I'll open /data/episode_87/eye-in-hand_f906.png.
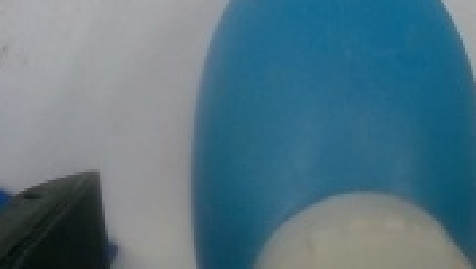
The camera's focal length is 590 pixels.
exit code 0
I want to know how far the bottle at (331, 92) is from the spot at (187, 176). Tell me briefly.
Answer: Looks like 7.2 in.
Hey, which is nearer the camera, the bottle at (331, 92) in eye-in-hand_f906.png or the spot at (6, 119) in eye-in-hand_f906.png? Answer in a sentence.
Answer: The bottle at (331, 92) in eye-in-hand_f906.png is closer to the camera.
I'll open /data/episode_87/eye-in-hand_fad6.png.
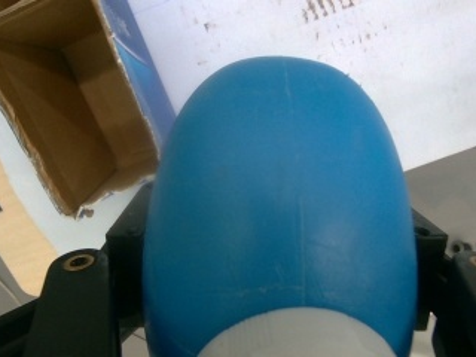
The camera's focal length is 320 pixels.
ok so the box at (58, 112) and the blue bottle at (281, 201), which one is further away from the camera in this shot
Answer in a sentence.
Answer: The box lies farther out.
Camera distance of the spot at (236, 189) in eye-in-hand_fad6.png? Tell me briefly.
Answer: 2.6 in.
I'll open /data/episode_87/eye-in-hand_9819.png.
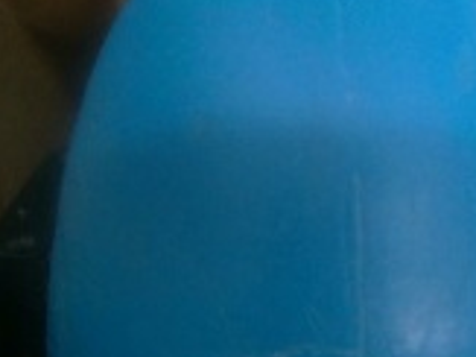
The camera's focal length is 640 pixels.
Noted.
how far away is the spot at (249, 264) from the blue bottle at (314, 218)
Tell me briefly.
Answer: Roughly 0.3 in in a straight line.
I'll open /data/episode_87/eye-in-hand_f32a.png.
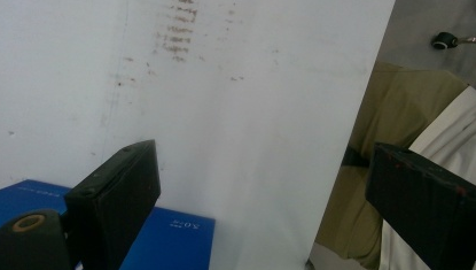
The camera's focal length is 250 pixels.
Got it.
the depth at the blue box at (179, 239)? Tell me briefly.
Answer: Roughly 10.7 in from the viewpoint.
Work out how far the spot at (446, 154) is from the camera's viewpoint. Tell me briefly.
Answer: Roughly 14.4 in.
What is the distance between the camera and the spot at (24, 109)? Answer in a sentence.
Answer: Its depth is about 11.7 in.
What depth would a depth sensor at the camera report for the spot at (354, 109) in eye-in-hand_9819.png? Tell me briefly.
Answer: About 2.6 in.
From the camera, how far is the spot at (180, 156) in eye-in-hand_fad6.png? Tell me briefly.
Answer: Depth: 3.0 in.
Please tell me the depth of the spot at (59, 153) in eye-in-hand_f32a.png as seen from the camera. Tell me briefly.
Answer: Estimated at 12.0 in.
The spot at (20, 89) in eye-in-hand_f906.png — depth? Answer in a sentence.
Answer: I'd estimate 10.2 in.
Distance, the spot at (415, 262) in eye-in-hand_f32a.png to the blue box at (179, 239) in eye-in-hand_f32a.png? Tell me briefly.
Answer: Close to 13.6 in.
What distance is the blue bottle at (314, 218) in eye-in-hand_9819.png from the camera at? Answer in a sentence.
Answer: That's 2.5 in.
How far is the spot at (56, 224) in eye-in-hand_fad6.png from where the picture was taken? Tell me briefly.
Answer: Maybe 17.2 in.
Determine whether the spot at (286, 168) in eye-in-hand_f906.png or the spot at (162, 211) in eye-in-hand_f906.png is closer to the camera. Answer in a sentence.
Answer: The spot at (286, 168) in eye-in-hand_f906.png is closest.
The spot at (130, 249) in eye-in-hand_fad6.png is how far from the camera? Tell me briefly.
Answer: Roughly 3.1 in.
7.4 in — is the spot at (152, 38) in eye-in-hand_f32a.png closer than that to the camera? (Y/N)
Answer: N
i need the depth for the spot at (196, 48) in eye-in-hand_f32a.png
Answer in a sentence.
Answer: I'd say 11.5 in.
